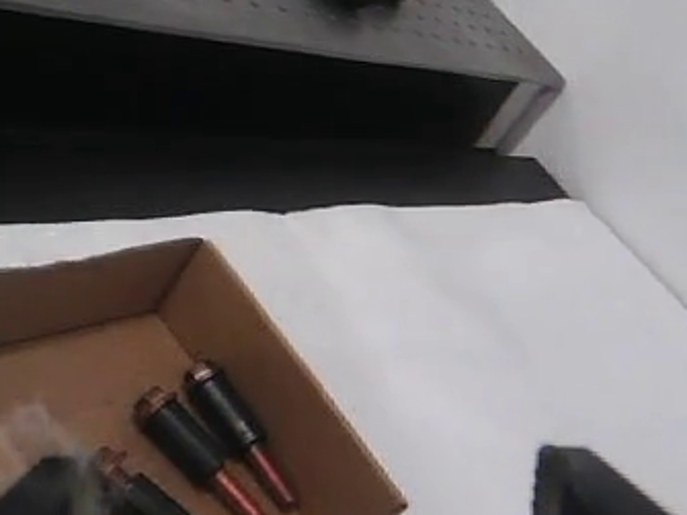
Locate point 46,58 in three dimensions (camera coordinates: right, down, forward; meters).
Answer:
(-0.154, -0.103, 0.518)

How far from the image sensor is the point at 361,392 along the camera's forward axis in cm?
51.2

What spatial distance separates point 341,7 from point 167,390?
37.2 cm

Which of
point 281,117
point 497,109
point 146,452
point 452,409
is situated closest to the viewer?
point 146,452

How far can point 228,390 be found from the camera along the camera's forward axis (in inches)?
16.77

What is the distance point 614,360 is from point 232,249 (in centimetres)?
29.3

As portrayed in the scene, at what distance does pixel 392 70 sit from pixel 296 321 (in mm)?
247

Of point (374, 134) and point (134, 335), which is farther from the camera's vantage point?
point (374, 134)

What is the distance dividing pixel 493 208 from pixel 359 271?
197mm

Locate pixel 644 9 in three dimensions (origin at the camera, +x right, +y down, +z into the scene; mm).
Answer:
(241, -199, 822)

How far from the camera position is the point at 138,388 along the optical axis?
1.401ft

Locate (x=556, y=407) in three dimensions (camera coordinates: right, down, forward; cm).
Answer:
(12.6, 8.8, 60.6)

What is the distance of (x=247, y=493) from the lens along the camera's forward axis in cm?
40.7

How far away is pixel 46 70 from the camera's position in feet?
1.718

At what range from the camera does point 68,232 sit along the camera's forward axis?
47.1 centimetres

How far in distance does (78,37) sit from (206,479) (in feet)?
0.811

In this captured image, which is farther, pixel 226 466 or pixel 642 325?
pixel 642 325

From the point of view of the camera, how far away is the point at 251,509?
403 millimetres

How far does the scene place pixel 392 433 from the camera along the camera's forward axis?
502 mm

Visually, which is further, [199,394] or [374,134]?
[374,134]

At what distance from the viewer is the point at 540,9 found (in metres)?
0.890

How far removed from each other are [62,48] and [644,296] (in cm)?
48.2

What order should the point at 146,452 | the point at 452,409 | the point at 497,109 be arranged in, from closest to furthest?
the point at 146,452
the point at 452,409
the point at 497,109
